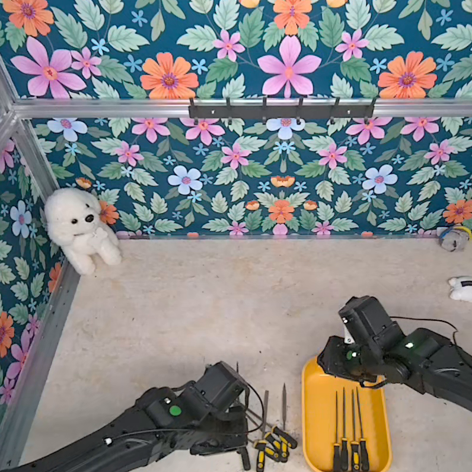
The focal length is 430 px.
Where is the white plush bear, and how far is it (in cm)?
(84, 239), 108.8 cm
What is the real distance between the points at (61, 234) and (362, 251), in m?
0.782
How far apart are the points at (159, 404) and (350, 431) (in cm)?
46.7
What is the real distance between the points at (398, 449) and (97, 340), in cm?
70.7
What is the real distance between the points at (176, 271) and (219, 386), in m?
0.591
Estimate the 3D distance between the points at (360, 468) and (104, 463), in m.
0.521
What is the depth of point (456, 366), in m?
0.558
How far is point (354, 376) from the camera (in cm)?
75.6
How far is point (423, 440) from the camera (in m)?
0.879
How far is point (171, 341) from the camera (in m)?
1.028
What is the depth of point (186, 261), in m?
1.178
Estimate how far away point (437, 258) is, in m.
1.193
